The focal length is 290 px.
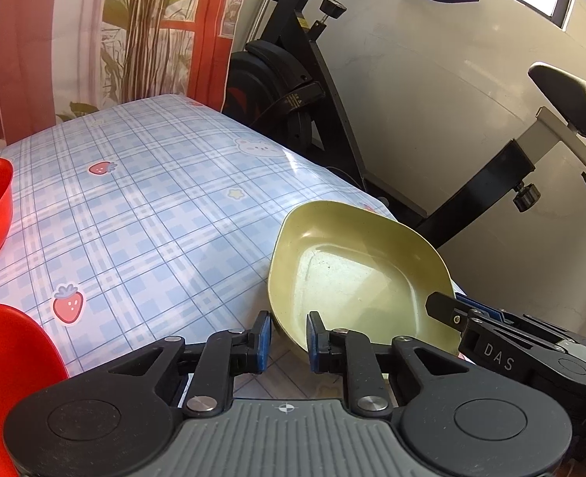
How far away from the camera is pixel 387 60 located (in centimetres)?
67.9

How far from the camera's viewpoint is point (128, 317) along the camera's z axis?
6.06 inches

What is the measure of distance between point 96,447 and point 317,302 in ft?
0.538

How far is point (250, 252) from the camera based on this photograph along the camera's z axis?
0.218 meters

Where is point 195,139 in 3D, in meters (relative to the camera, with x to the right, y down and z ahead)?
(-0.114, -0.116, 0.314)

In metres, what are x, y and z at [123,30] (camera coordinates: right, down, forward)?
(-0.288, -0.363, 0.340)

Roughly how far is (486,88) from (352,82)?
40.0 centimetres

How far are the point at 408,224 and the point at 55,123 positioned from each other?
710 millimetres

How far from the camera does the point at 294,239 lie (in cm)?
20.8

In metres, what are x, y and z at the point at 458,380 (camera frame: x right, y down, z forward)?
(0.044, 0.037, 0.061)

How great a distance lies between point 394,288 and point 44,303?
258mm

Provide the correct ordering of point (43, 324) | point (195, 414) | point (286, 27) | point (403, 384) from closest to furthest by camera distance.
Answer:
point (195, 414) < point (403, 384) < point (43, 324) < point (286, 27)

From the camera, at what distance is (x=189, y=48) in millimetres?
452

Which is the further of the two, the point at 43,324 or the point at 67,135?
the point at 67,135

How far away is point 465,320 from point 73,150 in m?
0.401

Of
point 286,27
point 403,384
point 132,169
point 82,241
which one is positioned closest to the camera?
point 403,384

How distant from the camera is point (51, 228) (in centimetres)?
17.6

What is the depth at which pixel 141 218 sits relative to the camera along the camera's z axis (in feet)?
0.693

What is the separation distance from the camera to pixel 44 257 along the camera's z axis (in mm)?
158

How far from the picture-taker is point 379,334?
186mm

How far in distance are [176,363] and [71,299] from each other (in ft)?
0.423

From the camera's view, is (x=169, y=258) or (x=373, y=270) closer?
(x=169, y=258)
